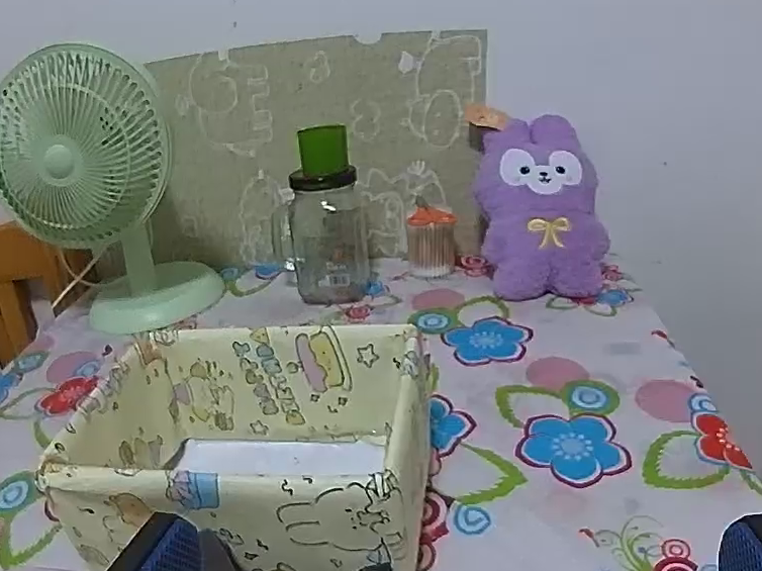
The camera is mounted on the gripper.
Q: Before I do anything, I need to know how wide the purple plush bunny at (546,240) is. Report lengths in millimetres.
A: Maybe 119 mm.
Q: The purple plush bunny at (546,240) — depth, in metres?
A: The depth is 0.638 m.
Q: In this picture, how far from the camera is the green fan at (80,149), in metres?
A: Around 0.489 m.
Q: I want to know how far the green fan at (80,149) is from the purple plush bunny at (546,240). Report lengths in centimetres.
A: 47.7 cm
